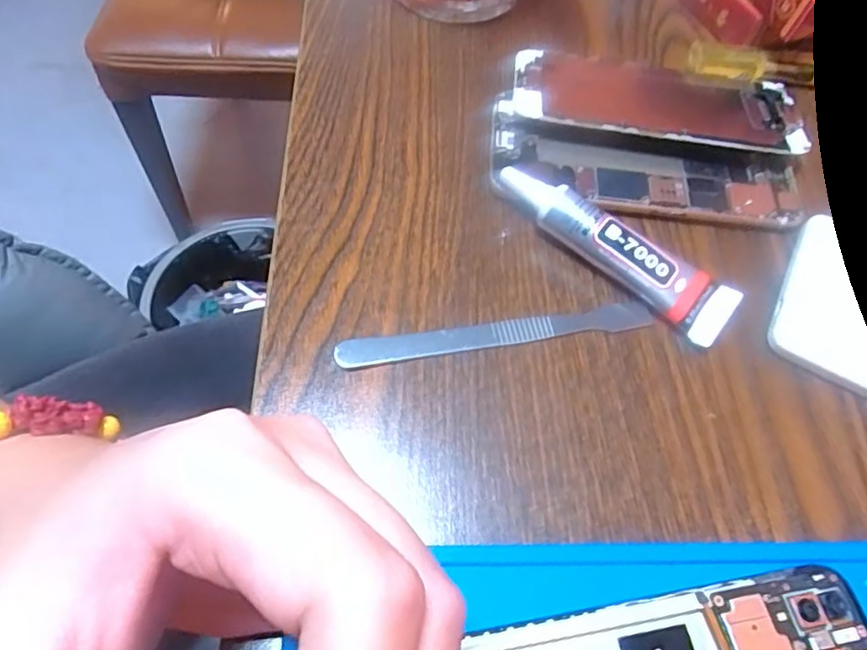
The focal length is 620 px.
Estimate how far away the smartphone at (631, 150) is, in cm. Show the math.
Opposite edges: (492, 108), (808, 152)
Actual size parallel to the image plane ≈ 14.8 cm
Apparent size = √((808 - 492)² + (152 - 108)²) = 319 px
Depth = focal length × actual size / apparent size = 620 × 14.8 / 319 = 28.8 cm
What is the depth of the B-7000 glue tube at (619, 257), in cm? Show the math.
Opposite edges: (497, 182), (727, 322)
Actual size parallel to the image plane ≈ 10.7 cm
Apparent size = √((727 - 497)² + (322 - 182)²) = 269 px
Depth = focal length × actual size / apparent size = 620 × 10.7 / 269 = 24.7 cm
